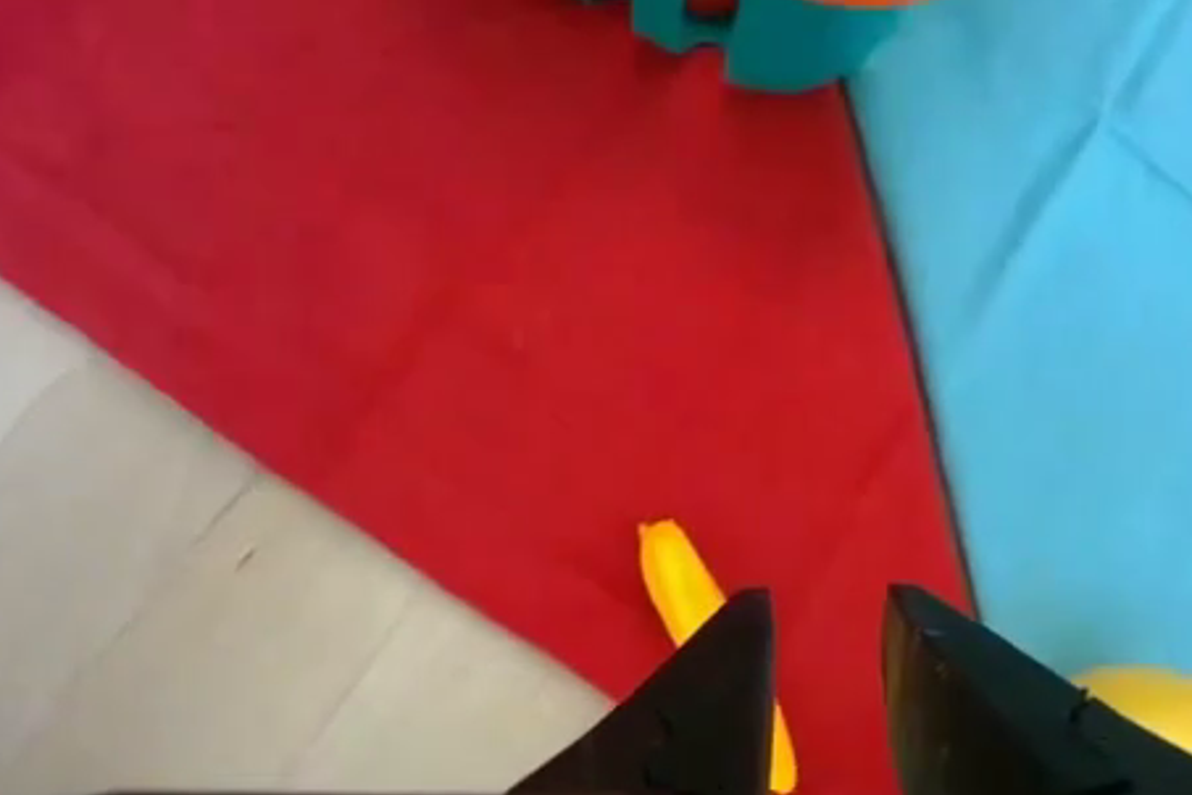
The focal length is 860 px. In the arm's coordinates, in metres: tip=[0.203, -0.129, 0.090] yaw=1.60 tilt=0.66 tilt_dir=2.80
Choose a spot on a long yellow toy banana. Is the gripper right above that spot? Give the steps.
Long yellow toy banana: pixel (685, 596)
Spot straight below the gripper: (657, 658)
Offset right in the picture ≈ 0.004 m
Offset up in the picture ≈ 0.013 m
Picture right, in the arm's axes = (cos(yaw), sin(yaw)) = (cos(1.60), sin(1.60)) = (-0.029, 1.000)
Picture up, in the arm's axes = (-sin(yaw), cos(yaw)) = (-1.000, -0.029)
Move = offset right × picture right + offset up × picture up = 0.004 × (-0.029, 1.000) + 0.013 × (-1.000, -0.029) = (-0.013, 0.004) m
New position = tip + move = (0.203, -0.129) + (-0.013, 0.004) = (0.190, -0.125) m
Distance to move = √((-0.013)² + 0.004²) = 0.014 m
Lined up (within 0.02 m)? 0.014 < 0.02, so yes
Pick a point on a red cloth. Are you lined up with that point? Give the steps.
Red cloth: pixel (482, 256)
Spot straight below the gripper: (657, 658)
Offset right in the picture ≈ -0.046 m
Offset up in the picture ≈ 0.096 m
Picture right, in the arm's axes = (cos(yaw), sin(yaw)) = (cos(1.60), sin(1.60)) = (-0.029, 1.000)
Picture up, in the arm's axes = (-sin(yaw), cos(yaw)) = (-1.000, -0.029)
Move = offset right × picture right + offset up × picture up = -0.046 × (-0.029, 1.000) + 0.096 × (-1.000, -0.029) = (-0.095, -0.049) m
New position = tip + move = (0.203, -0.129) + (-0.095, -0.049) = (0.108, -0.178) m
Distance to move = √((-0.095)² + (-0.049)²) = 0.107 m
Lined up (within 0.02 m)? 0.107 ≥ 0.02, so no
